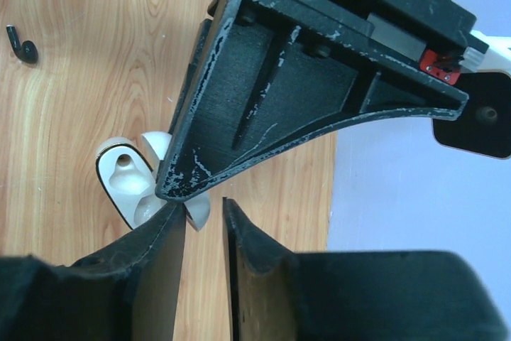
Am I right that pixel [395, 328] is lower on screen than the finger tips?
Yes.

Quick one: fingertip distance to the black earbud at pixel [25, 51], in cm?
20.1 centimeters.

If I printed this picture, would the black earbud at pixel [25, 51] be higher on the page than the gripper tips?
Yes.

